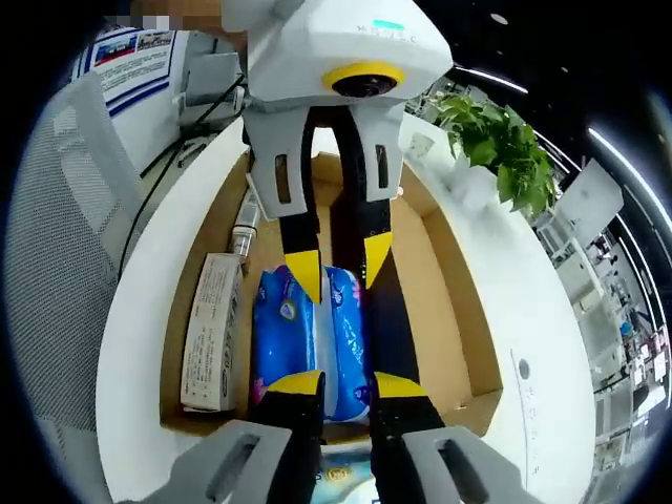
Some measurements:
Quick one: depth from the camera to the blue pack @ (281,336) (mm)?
about 159 mm
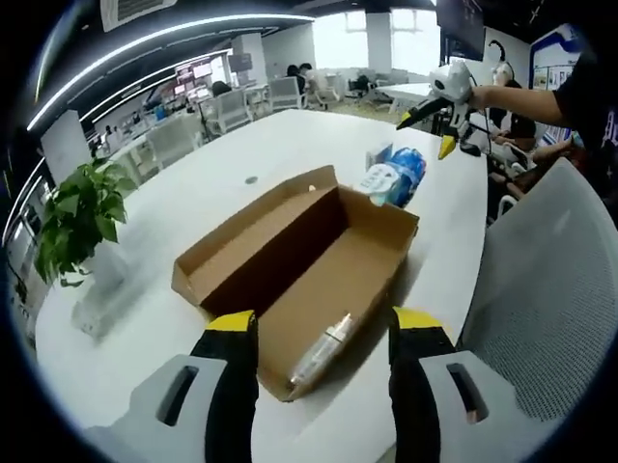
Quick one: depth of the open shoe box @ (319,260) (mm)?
about 346 mm
